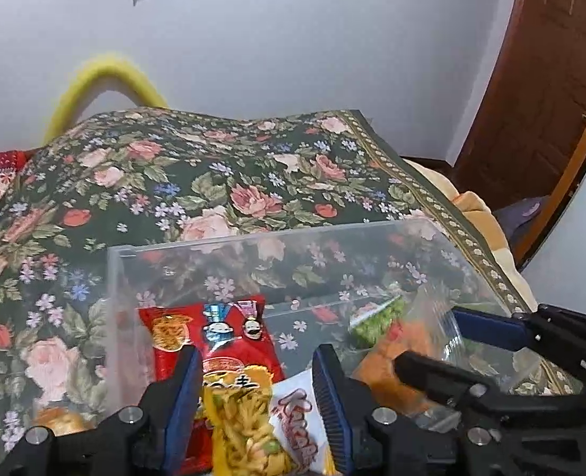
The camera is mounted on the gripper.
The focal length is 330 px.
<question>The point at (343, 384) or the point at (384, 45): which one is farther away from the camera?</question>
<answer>point at (384, 45)</answer>
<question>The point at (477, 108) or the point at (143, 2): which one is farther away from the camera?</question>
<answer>point at (477, 108)</answer>
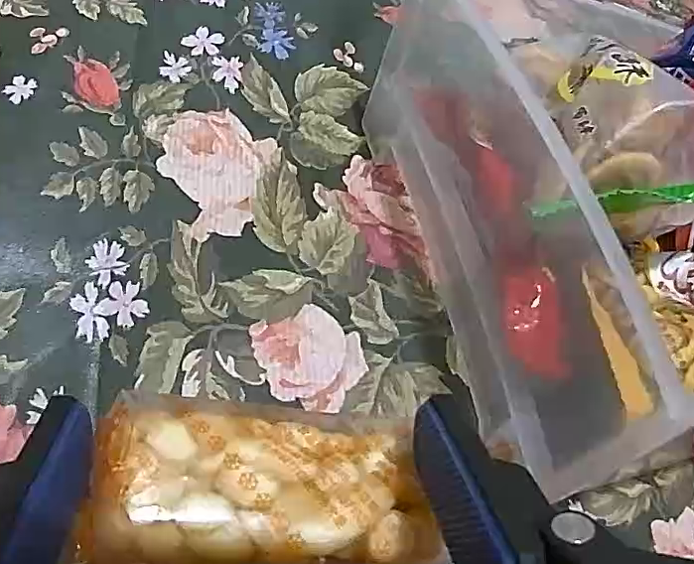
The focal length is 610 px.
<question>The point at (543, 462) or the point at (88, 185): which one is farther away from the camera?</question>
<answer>point at (88, 185)</answer>
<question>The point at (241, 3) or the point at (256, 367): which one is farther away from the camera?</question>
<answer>point at (241, 3)</answer>
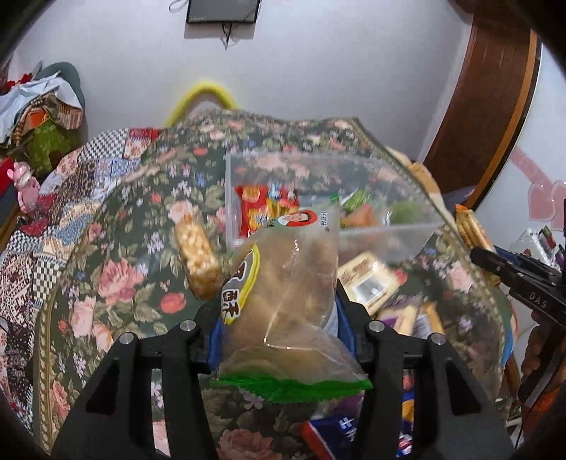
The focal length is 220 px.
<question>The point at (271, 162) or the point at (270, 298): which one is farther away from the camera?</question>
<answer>point at (271, 162)</answer>
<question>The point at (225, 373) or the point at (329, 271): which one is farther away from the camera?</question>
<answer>point at (329, 271)</answer>
